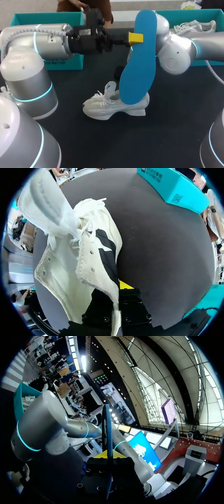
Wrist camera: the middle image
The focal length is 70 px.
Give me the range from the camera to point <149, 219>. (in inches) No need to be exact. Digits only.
7
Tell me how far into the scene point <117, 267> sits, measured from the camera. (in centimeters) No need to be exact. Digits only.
15
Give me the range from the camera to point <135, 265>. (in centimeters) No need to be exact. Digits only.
15
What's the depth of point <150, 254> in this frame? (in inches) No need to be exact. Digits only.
6
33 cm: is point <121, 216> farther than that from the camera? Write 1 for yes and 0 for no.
0
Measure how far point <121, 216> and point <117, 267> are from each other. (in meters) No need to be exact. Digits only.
0.13
